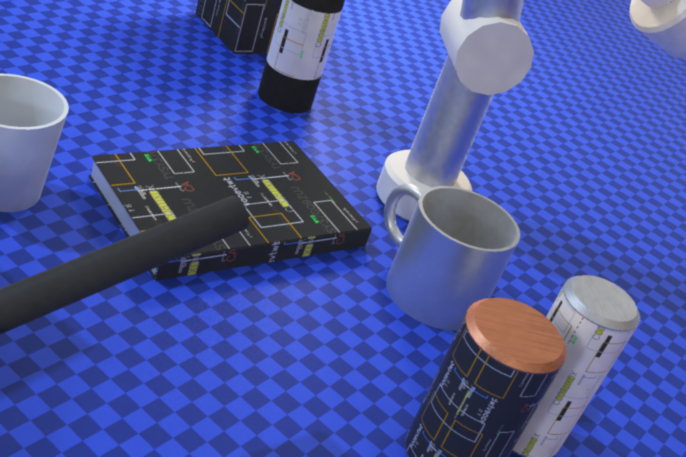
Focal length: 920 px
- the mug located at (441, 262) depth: 71 cm
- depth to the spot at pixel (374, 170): 92 cm
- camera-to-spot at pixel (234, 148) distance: 84 cm
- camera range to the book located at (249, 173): 81 cm
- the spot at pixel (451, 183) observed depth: 86 cm
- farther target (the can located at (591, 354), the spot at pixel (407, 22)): the spot at pixel (407, 22)
